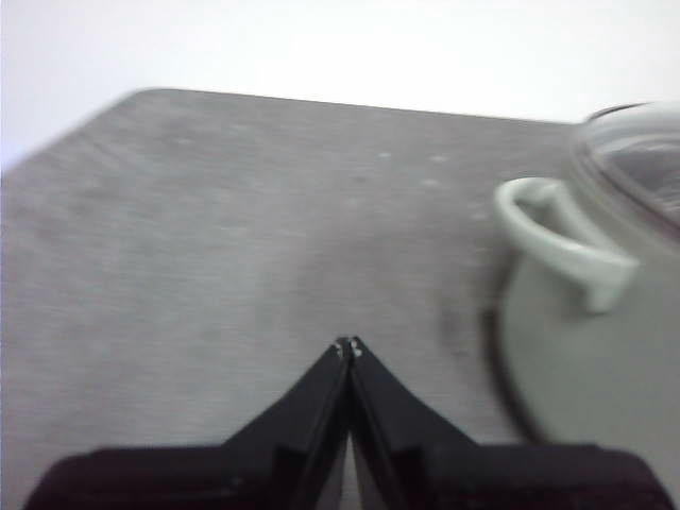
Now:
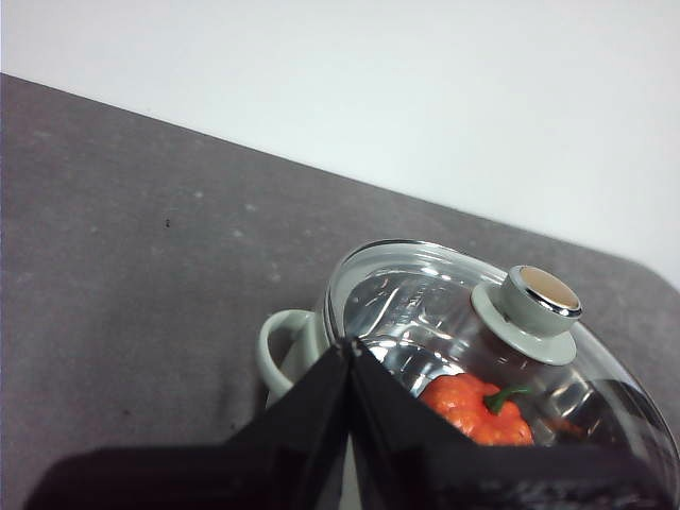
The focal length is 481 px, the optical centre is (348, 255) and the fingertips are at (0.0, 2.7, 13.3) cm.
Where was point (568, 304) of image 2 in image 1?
out of view
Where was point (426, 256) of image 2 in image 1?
out of view
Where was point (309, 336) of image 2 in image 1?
[563, 203]
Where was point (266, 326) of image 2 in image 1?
[504, 192]
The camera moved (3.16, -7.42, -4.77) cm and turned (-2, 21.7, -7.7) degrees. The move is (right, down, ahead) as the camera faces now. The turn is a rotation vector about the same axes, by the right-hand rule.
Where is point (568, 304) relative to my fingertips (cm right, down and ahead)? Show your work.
Match in image 1: out of view, so can't triangulate
Estimated depth ≈ 27.9 cm
Right of the camera = (x - centre x) · depth / focal length = (568 - 348) · 27.9 / 481 = 12.8 cm
Down from the camera = (y - centre y) · depth / focal length = (304 - 255) · 27.9 / 481 = 2.8 cm
Offset = (right, down, depth) - fingertips = (12.8, 2.8, 27.9) - (0.0, 2.7, 13.3) = (12.8, 0.1, 14.6) cm
Between the fingers? no
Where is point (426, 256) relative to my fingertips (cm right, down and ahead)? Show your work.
Match in image 1: out of view, so can't triangulate
Estimated depth ≈ 39.3 cm
Right of the camera = (x - centre x) · depth / focal length = (426 - 348) · 39.3 / 481 = 6.4 cm
Down from the camera = (y - centre y) · depth / focal length = (256 - 255) · 39.3 / 481 = 0.1 cm
Offset = (right, down, depth) - fingertips = (6.4, 0.1, 39.3) - (0.0, 2.7, 13.3) = (6.4, -2.6, 26.0) cm
Between the fingers? no
